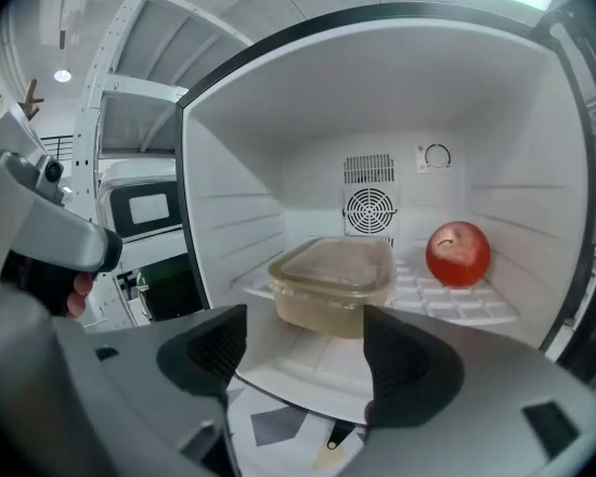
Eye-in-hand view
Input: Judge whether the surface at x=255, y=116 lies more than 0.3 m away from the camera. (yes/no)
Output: no
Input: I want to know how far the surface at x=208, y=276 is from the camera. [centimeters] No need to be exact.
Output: 19
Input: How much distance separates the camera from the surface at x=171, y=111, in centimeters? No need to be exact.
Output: 35
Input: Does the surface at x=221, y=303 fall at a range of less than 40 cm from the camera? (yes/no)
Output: yes
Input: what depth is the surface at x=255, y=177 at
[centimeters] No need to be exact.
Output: 26
